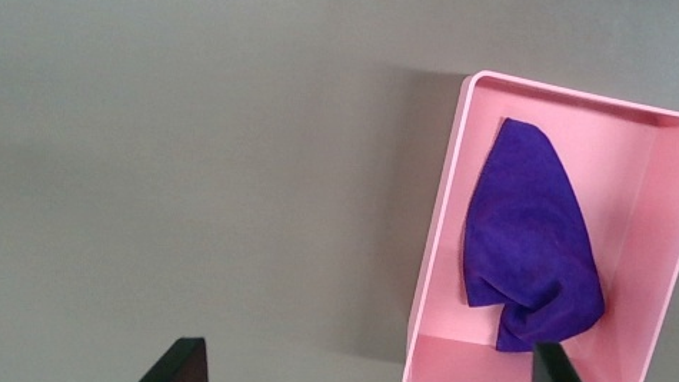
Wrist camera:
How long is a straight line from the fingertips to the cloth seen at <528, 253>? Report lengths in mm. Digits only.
446
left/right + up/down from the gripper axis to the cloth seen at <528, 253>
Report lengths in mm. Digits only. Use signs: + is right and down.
137, 96
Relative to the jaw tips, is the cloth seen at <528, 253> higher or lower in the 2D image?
higher
